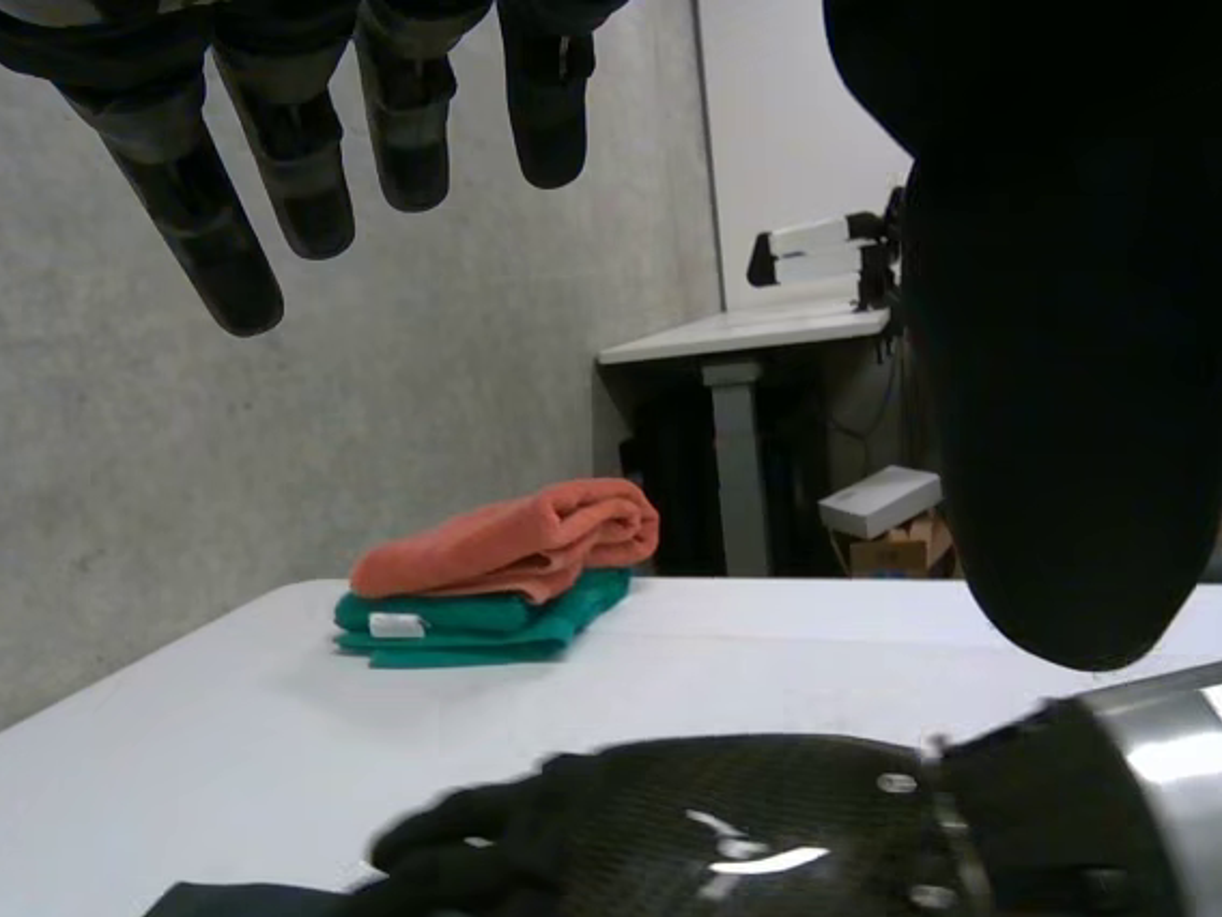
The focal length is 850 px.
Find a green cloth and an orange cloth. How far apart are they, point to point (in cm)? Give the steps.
Green cloth: at (556, 623), depth ≈ 64.2 cm
Orange cloth: at (530, 543), depth ≈ 62.7 cm
Offset in the image plane ≈ 6.4 cm
Depth offset = 64.2 − 62.7 = 1.5 cm
Total distance = √(offset in the image plane² + depth offset²) = √(6.4² + 1.5²) = 6.6 cm
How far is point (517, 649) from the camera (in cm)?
66.1
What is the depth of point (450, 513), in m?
1.30
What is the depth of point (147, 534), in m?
0.82
